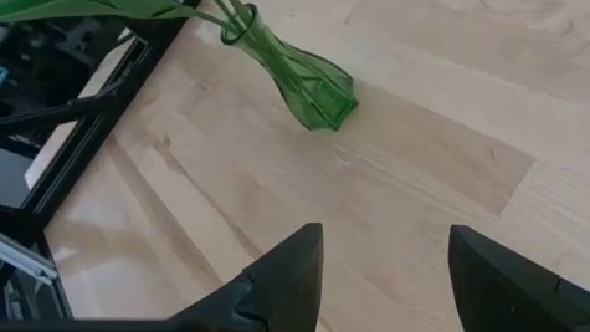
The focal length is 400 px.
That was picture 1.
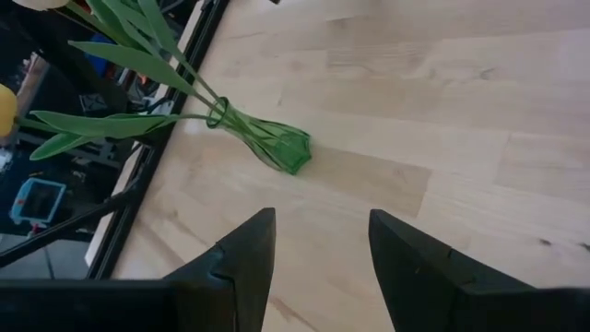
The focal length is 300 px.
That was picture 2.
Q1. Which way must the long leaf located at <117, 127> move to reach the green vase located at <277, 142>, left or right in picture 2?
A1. Right

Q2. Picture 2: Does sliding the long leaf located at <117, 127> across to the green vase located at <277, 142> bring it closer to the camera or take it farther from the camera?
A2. Farther

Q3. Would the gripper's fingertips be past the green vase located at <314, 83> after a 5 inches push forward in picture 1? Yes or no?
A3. No

